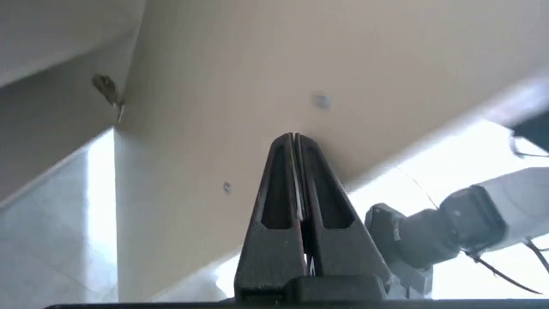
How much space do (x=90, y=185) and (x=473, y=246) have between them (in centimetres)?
78.7

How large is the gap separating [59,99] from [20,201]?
233 millimetres

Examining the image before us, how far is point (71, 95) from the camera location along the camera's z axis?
0.61 m

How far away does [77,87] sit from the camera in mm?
584

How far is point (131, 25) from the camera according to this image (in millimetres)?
450

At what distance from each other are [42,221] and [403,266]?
2.349 ft

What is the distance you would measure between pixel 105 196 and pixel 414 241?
682 mm

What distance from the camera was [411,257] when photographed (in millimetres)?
412

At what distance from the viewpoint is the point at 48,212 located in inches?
23.76

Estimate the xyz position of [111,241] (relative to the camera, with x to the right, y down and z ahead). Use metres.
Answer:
(-0.382, 0.196, 0.649)

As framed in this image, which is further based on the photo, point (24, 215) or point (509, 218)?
point (24, 215)

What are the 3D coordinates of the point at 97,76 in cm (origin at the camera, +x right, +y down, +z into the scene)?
(-35.1, -16.2, 54.6)

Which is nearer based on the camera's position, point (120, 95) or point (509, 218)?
point (509, 218)

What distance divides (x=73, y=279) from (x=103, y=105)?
37.2 centimetres

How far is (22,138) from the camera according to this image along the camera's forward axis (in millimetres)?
528

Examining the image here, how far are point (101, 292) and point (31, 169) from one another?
0.954 ft

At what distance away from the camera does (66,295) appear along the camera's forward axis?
556mm

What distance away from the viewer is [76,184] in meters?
0.66

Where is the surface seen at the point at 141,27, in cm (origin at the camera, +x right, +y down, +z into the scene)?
(-21.9, -21.5, 45.3)

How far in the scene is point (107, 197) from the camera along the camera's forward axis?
0.68 meters
